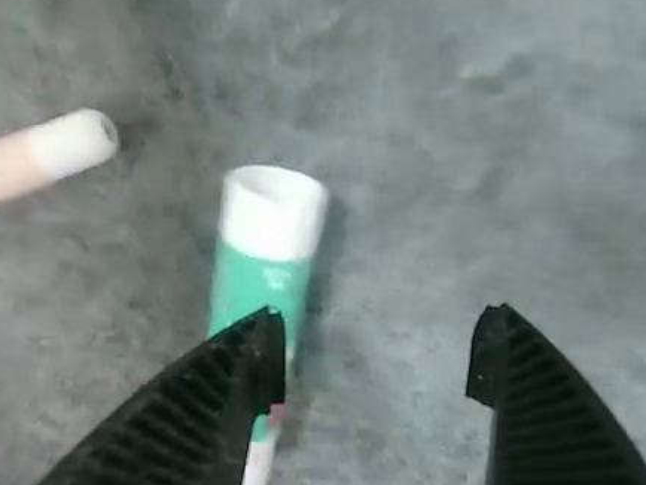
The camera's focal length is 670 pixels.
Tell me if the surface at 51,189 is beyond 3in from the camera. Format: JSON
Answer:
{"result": true}
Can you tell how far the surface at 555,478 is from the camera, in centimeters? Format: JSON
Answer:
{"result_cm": 8.3}
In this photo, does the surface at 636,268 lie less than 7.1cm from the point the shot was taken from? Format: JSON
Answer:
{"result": false}
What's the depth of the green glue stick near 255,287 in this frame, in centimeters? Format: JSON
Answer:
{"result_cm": 13.7}
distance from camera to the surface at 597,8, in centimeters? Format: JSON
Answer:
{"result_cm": 12.6}
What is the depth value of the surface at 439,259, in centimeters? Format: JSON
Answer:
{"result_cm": 14.8}
